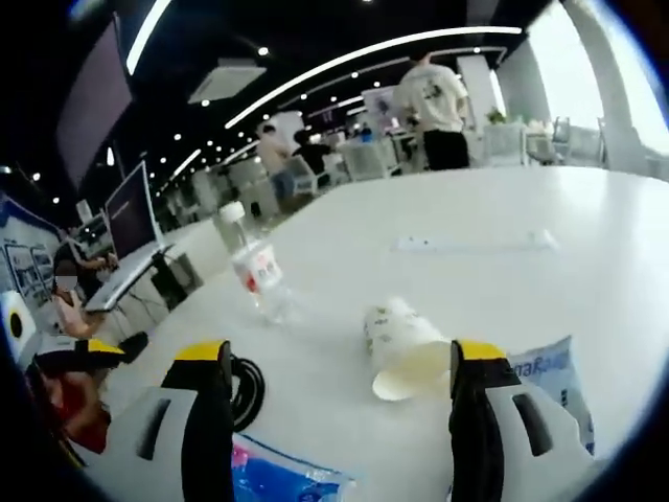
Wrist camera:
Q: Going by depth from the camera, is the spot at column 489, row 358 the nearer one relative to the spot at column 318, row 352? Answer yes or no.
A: Yes
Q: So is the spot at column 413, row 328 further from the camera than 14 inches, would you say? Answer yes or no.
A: No
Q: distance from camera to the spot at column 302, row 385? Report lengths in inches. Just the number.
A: 8
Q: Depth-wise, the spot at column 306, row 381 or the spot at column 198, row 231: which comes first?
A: spot at column 306, row 381
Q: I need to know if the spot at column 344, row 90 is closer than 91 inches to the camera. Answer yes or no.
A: No
